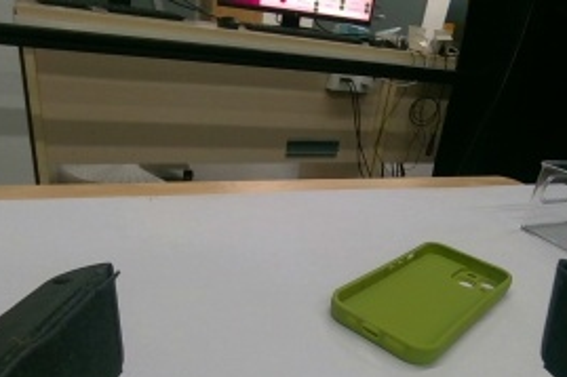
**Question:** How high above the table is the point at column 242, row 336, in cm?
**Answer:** Its height is 0.0 centimeters.

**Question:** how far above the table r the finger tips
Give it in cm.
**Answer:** The drop is 10.8 centimeters.

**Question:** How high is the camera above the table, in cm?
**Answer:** It's 16.4 centimeters up.

